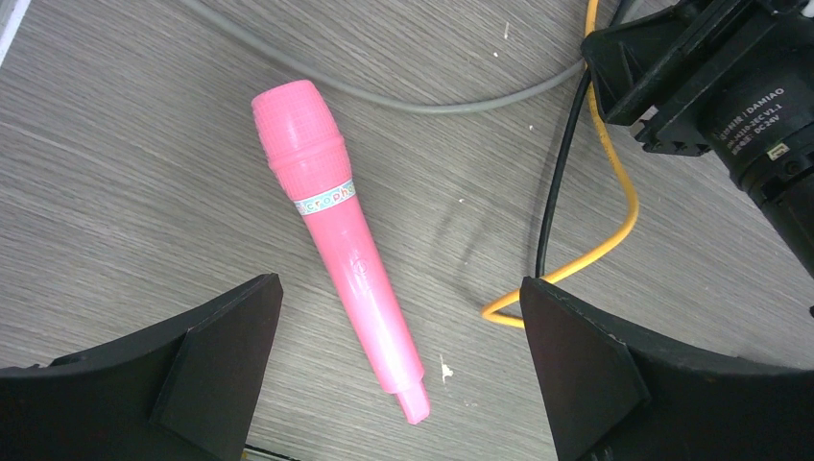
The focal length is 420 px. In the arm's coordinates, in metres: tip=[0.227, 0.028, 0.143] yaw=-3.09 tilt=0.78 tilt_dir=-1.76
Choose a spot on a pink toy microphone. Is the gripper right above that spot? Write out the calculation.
Pink toy microphone: at (300, 138)
Spot straight below the gripper: (361, 242)
Gap right in the image ≈ -0.033 m
Gap up in the image ≈ 0.059 m
Image right, in the arm's axes = (cos(yaw), sin(yaw)) = (cos(-3.09), sin(-3.09)) = (-0.999, -0.052)
Image up, in the arm's axes = (-sin(yaw), cos(yaw)) = (0.052, -0.999)
Move = gap right × image right + gap up × image up = -0.033 × (-0.999, -0.052) + 0.059 × (0.052, -0.999) = (0.036, -0.057) m
New position = tip + move = (0.227, 0.028) + (0.036, -0.057) = (0.263, -0.029) m
Distance to move = √(0.036² + (-0.057)²) = 0.067 m
Lined up (within 0.02 m)? 0.067 ≥ 0.02, so no
